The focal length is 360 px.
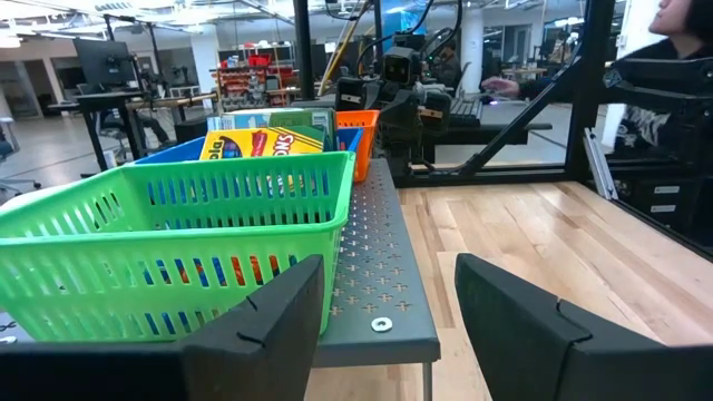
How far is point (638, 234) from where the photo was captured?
50.1cm

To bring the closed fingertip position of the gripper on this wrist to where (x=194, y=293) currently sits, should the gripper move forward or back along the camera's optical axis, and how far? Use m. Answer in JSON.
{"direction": "forward", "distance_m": 0.033}

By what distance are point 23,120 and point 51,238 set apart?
6.781 m

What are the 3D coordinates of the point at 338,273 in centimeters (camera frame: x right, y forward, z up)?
(-1.2, 19.9, -3.8)

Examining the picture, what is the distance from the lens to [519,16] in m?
3.527

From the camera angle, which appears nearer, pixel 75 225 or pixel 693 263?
pixel 75 225

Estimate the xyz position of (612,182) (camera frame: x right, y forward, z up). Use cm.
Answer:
(45.4, 64.3, 4.0)

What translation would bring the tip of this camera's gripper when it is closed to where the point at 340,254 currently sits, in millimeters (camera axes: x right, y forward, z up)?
(-22, 111, -12)

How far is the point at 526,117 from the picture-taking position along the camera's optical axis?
701mm

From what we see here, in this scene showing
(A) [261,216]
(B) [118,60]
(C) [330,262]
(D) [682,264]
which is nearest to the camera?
(C) [330,262]

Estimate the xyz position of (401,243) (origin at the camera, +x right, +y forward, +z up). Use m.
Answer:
(0.026, 0.228, -0.025)

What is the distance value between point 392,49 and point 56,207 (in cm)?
49.6

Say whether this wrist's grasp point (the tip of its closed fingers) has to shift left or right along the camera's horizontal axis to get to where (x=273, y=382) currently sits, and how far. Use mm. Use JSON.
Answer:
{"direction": "left", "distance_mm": 25}

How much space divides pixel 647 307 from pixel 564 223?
0.210 meters

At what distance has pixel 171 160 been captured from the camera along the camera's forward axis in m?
0.276

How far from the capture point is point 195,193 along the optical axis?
23.8 centimetres

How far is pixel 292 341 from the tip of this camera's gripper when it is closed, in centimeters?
4.6

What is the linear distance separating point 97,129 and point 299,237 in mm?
5015

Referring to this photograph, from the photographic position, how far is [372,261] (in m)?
0.210

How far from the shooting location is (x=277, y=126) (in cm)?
28.2

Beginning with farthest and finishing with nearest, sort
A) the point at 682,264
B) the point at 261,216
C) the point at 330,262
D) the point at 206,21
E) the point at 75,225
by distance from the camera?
the point at 206,21 > the point at 682,264 > the point at 261,216 > the point at 75,225 > the point at 330,262

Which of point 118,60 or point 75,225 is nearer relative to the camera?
point 75,225

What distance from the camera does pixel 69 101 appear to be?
3.789 metres

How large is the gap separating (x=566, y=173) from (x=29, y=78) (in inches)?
246.86

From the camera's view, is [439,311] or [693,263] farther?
[693,263]

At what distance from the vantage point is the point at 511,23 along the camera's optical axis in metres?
3.558

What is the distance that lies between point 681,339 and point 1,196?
216.07 inches
